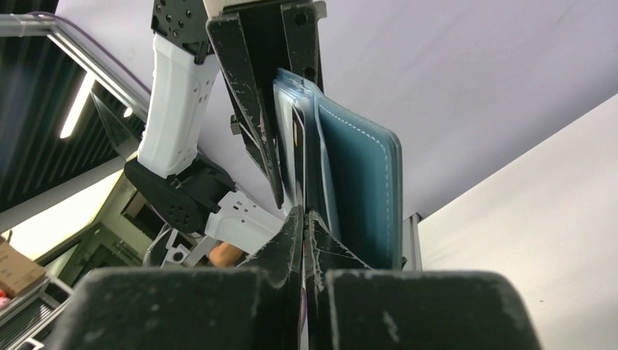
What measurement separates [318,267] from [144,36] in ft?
2.603

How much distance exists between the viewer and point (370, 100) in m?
0.635

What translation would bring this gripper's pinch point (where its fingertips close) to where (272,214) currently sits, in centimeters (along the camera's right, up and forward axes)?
(-8.8, -8.2, 67.1)

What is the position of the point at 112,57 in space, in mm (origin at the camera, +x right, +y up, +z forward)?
(-463, 281, 742)

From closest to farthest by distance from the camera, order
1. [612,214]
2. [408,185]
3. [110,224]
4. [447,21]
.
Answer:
[612,214] → [447,21] → [408,185] → [110,224]

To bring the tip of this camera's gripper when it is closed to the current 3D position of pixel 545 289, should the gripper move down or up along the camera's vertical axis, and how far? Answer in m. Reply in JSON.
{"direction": "down", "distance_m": 0.113}

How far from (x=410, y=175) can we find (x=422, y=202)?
7.2 cm

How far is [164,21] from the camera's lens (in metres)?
0.294

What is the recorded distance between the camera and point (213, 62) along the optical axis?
1.091 ft

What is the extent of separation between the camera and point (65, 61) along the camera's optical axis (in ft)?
7.988

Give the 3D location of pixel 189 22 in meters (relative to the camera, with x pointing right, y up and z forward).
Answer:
(-0.107, 0.139, 0.285)

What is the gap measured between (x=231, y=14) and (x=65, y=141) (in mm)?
3914

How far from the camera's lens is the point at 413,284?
0.033 m

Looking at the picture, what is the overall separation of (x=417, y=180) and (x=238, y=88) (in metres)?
0.564

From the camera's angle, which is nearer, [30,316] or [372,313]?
[372,313]

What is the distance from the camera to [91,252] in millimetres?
4534

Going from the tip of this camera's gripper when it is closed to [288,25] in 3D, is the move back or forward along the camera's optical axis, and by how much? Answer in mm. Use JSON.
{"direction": "forward", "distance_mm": 45}

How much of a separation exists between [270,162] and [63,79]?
3.170m

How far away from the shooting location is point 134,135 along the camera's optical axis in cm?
65.3

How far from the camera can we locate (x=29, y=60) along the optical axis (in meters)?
2.178

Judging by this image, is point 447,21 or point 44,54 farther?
point 44,54

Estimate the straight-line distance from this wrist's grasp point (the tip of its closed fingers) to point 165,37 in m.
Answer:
0.255

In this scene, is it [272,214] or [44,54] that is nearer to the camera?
[272,214]

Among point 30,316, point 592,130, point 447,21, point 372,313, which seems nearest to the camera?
point 372,313

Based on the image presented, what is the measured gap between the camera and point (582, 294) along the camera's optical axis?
32.2 cm

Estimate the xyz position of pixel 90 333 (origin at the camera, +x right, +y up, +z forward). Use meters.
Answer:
(-0.021, -0.015, 0.030)

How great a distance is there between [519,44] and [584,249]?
1.174ft
